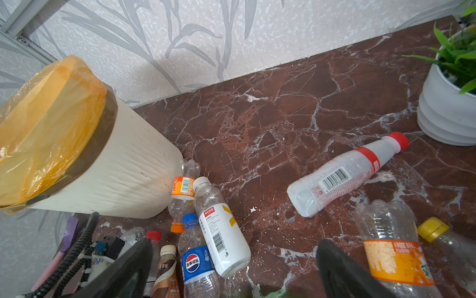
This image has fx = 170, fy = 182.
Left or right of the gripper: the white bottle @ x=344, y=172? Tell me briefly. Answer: Going by the photo, right.
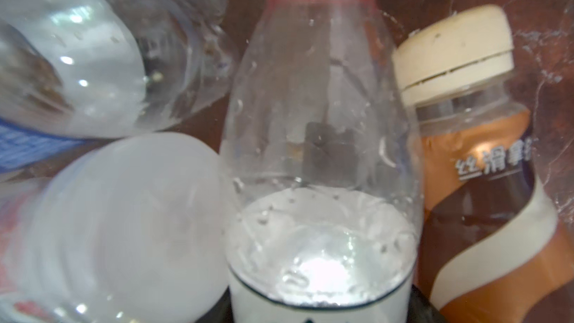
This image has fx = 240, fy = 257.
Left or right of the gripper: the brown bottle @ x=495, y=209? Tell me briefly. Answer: Going by the photo, right.
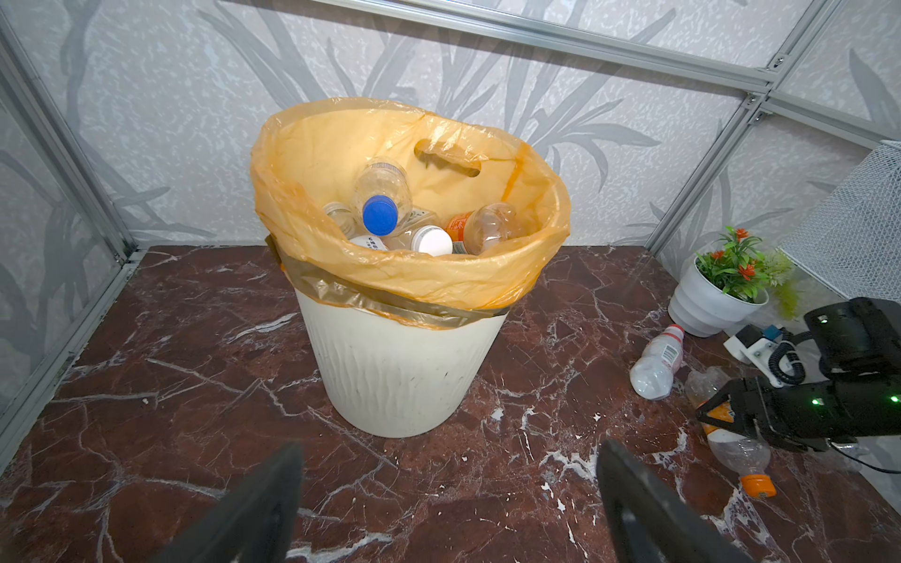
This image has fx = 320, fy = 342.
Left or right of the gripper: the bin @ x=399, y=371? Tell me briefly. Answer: Going by the photo, left.
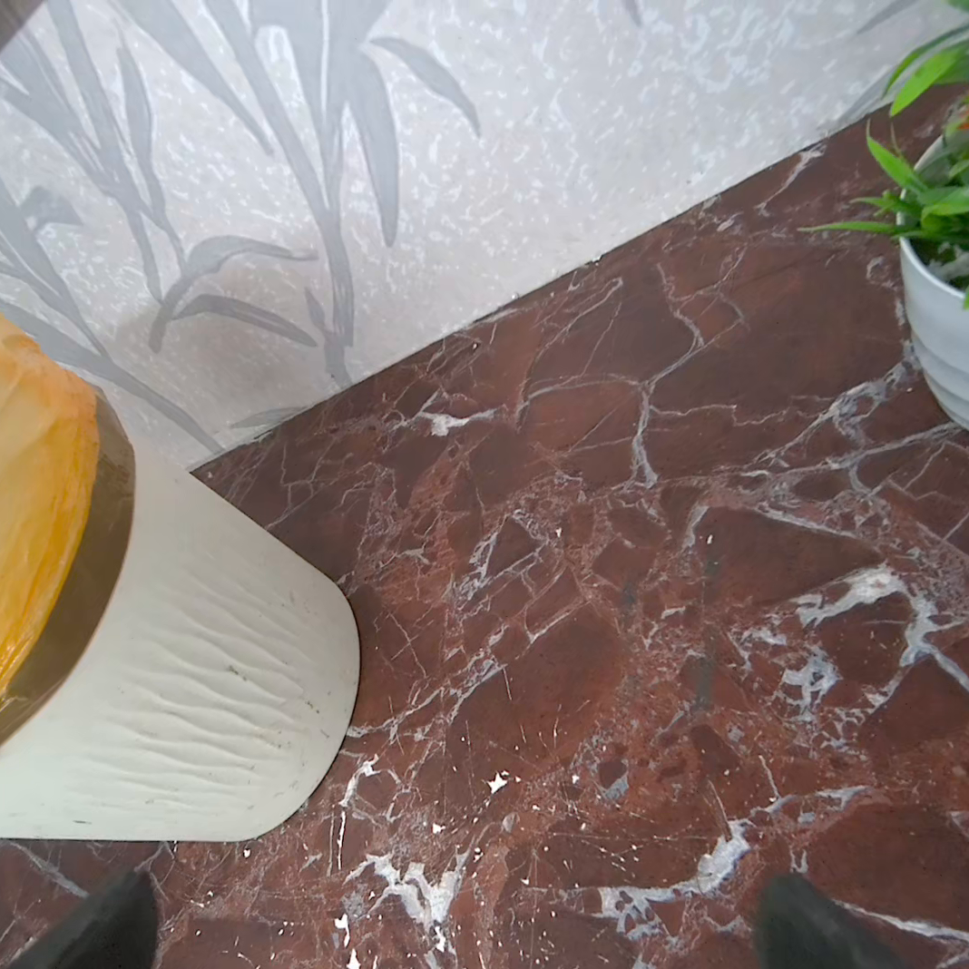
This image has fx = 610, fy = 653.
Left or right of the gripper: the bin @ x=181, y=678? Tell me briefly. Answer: Going by the photo, left.
